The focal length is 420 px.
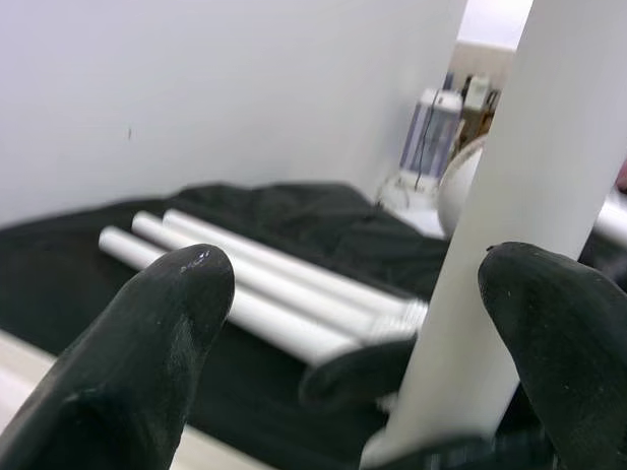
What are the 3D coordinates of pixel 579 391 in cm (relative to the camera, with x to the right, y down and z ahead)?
(4.3, 2.5, 6.6)

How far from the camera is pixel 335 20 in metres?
0.822

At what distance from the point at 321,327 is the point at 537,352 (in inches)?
12.27

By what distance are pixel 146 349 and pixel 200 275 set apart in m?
0.023

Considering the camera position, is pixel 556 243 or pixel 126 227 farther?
pixel 126 227

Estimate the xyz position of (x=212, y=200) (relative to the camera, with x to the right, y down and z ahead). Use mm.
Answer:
(-163, -57, 676)

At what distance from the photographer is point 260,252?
20.01 inches

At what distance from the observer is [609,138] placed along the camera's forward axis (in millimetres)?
97

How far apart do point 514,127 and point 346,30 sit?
33.26 inches

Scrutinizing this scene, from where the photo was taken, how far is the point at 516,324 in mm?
85

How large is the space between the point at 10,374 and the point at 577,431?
33.6 centimetres

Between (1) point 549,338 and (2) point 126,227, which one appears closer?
(1) point 549,338

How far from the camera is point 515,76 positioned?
0.363 ft

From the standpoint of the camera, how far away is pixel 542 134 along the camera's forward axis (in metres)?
0.100

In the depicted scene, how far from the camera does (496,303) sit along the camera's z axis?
0.094m

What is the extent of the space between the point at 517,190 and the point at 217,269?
77mm

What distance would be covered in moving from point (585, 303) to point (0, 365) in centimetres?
35.0

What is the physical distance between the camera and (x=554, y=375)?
72mm

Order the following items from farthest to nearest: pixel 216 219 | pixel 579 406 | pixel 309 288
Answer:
1. pixel 216 219
2. pixel 309 288
3. pixel 579 406

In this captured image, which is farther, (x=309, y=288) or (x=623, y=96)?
(x=309, y=288)

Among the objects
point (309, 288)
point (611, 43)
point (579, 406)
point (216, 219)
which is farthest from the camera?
point (216, 219)

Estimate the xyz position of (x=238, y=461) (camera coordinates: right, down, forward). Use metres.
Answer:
(-0.046, 0.139, 0.255)

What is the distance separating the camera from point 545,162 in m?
0.101
